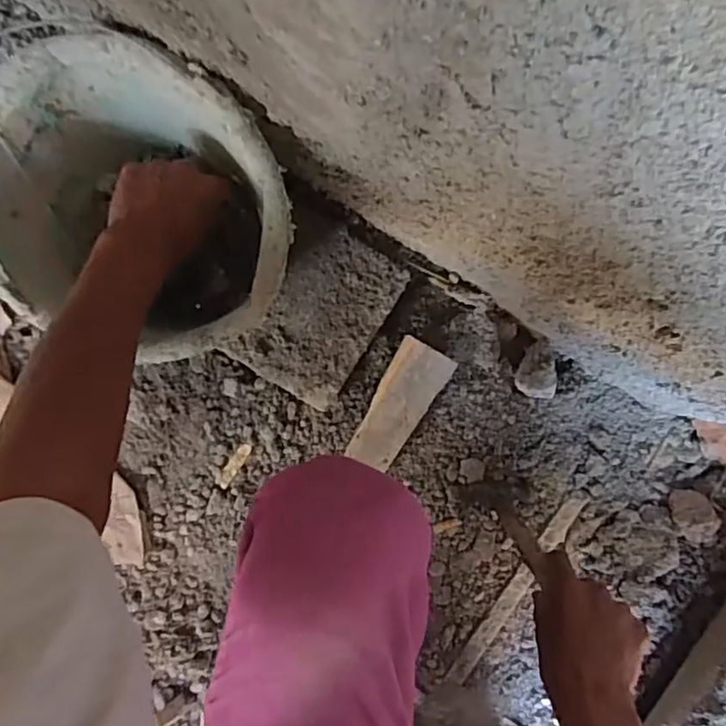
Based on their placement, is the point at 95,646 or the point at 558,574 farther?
the point at 558,574

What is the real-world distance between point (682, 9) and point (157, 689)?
0.790m

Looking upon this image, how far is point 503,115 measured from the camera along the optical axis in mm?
283

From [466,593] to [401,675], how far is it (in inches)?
12.76

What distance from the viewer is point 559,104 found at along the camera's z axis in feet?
0.821

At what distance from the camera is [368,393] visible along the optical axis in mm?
673

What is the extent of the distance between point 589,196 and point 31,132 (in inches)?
18.34

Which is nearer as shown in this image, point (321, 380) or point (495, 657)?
point (321, 380)

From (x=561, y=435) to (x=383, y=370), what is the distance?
22.7 cm

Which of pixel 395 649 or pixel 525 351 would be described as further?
pixel 525 351

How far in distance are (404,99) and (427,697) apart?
0.677m

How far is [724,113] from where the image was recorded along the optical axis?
7.85 inches

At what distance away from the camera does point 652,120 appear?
22.1cm

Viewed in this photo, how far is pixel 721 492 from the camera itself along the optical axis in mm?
712

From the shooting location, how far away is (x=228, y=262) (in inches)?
24.23

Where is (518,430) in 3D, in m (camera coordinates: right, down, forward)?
(0.185, 0.081, 0.687)

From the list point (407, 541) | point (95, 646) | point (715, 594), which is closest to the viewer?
point (95, 646)

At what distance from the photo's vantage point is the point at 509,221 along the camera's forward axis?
16.06 inches

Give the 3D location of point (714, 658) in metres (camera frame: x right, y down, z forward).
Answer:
(0.408, 0.343, 0.644)

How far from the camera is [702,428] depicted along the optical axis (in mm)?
684

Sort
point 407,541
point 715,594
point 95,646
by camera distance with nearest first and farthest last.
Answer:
point 95,646, point 407,541, point 715,594

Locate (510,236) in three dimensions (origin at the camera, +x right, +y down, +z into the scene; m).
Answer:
(0.107, -0.089, 0.429)

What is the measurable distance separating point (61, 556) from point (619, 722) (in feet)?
1.215
